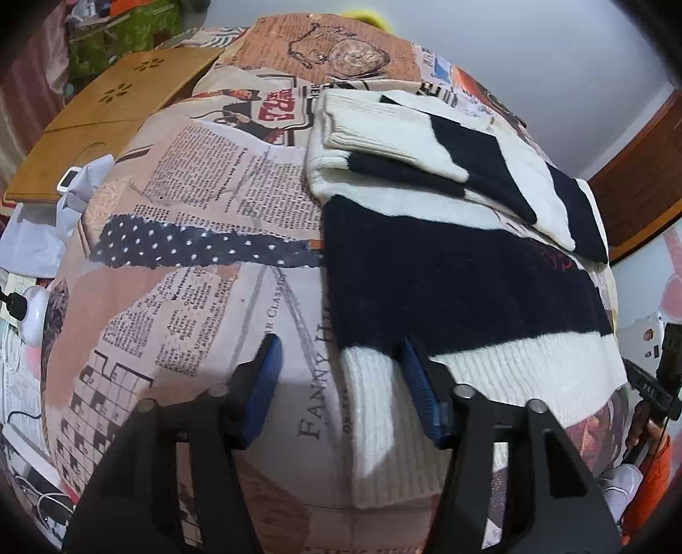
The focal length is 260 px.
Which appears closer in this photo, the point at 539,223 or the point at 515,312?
the point at 515,312

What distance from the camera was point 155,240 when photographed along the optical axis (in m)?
0.145

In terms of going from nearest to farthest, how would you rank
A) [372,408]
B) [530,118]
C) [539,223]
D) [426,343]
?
1. [372,408]
2. [426,343]
3. [539,223]
4. [530,118]

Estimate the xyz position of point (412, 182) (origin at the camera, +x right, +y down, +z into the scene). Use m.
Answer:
(0.058, -0.076, 0.201)

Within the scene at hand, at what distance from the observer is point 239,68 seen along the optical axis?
28.9 centimetres

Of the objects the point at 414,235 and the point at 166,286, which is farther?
the point at 414,235

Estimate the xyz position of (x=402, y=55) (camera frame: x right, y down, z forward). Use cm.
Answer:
(14.8, -53.7, 45.9)

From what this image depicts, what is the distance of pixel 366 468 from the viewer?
0.077m

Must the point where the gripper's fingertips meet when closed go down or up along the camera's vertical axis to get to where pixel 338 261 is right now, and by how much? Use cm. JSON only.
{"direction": "up", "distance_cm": 4.2}

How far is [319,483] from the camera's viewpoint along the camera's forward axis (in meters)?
0.078

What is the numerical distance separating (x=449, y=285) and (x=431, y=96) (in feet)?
1.182

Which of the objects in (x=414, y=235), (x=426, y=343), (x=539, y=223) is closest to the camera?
(x=426, y=343)

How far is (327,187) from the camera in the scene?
18.5 centimetres

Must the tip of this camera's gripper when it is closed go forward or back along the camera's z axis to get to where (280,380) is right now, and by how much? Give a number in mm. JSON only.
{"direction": "back", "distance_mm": 23}

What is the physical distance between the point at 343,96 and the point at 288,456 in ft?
1.004

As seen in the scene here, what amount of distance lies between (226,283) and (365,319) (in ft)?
0.270

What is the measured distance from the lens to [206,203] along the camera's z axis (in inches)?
6.50

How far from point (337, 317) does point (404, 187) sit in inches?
5.18

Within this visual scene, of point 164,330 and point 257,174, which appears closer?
point 164,330

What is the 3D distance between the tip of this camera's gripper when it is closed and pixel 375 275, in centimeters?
3.9

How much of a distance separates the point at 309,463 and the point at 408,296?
0.303 ft

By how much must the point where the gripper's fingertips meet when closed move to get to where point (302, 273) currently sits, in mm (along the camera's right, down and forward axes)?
(-23, -36, 21)

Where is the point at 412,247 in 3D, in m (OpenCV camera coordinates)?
(0.043, -0.017, 0.155)

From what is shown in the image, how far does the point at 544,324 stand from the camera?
0.405ft

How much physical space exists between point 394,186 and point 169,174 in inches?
7.13

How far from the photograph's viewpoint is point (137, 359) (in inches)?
4.06

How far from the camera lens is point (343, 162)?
18.0cm
